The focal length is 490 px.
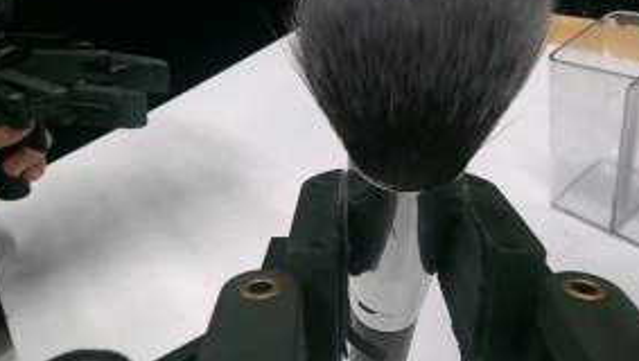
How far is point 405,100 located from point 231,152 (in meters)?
0.41

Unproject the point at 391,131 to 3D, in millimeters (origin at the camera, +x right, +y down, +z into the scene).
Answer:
(10, -6, 66)

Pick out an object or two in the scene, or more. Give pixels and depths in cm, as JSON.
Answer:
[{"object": "makeup brush", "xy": [409, 100], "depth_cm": 6.1}]

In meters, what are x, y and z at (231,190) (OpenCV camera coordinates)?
(-0.072, 0.009, 0.411)

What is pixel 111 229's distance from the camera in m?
0.42

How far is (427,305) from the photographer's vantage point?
10.54 inches

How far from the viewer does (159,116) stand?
564 mm

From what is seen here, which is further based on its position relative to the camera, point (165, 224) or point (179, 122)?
point (179, 122)

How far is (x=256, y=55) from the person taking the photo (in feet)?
2.05

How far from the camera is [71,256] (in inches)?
15.81

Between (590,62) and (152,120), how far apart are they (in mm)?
446

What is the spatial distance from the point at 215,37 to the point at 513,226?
3.502ft

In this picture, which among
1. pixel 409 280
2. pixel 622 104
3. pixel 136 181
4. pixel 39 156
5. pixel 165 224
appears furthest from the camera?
pixel 136 181

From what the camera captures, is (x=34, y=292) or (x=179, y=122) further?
(x=179, y=122)

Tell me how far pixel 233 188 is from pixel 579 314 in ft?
1.21

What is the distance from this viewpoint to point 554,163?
276 mm

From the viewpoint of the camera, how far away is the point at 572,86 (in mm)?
235

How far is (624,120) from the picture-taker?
22.0 cm
